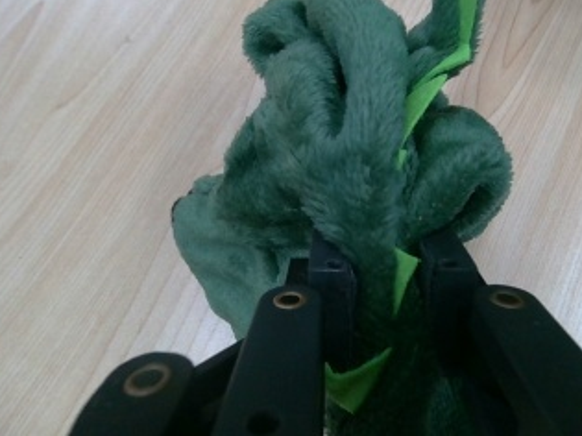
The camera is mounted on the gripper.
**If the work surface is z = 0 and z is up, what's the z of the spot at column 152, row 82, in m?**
0.00 metres.

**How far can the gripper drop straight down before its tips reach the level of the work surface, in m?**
0.10 metres.

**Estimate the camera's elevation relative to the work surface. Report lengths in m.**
0.21 metres.

